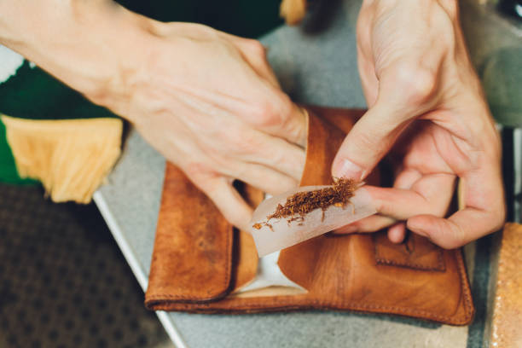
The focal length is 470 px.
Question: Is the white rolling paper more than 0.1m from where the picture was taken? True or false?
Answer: True

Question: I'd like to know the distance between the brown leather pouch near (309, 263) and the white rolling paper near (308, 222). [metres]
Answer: 0.032m

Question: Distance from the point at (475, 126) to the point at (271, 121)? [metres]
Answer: 0.109m

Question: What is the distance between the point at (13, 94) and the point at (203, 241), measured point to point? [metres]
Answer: 0.155m

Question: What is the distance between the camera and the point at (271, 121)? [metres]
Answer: 0.269m

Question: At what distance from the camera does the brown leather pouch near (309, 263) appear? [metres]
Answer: 0.258m

